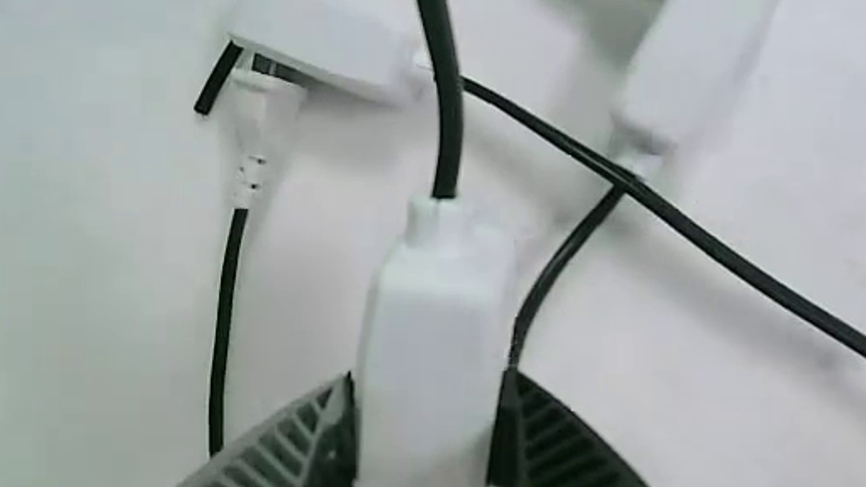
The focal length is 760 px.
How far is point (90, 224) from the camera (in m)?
0.261
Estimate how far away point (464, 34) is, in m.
0.232
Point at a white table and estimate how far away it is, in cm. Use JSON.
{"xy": [24, 280], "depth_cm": 26.7}
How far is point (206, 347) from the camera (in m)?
0.246
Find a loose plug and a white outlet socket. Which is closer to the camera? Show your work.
Loose plug: pixel (267, 112), depth ≈ 24.0 cm
White outlet socket: pixel (427, 314), depth ≈ 11.9 cm
Compare the depths: 11.9 < 24.0
Closer to the camera: white outlet socket
